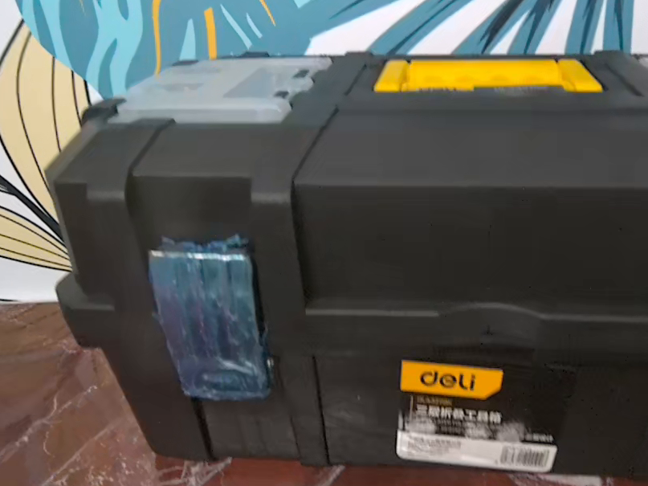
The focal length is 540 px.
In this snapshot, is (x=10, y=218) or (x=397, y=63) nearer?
(x=397, y=63)

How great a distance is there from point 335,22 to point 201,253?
0.246m

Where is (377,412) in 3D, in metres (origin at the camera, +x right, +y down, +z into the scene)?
(0.029, 0.082, 0.275)

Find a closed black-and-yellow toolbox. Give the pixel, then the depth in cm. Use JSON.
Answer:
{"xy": [491, 266], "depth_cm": 22.6}

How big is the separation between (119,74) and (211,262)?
0.272 metres

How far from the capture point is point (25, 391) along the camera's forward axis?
16.14 inches

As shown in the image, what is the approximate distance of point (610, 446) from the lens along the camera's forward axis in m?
0.257

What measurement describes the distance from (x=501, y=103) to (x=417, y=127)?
0.154 ft

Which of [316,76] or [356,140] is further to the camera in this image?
[316,76]

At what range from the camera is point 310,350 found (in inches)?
10.12

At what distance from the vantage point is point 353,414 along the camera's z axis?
0.914 ft

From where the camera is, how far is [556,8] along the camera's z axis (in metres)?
0.400

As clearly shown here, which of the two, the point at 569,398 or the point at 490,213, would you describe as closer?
the point at 490,213

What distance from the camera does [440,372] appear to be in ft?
0.834

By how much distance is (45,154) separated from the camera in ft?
1.633

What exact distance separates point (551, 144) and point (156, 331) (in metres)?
0.195

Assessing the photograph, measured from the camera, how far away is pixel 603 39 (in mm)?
402

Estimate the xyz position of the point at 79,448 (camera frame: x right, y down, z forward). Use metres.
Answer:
(-0.147, 0.120, 0.355)
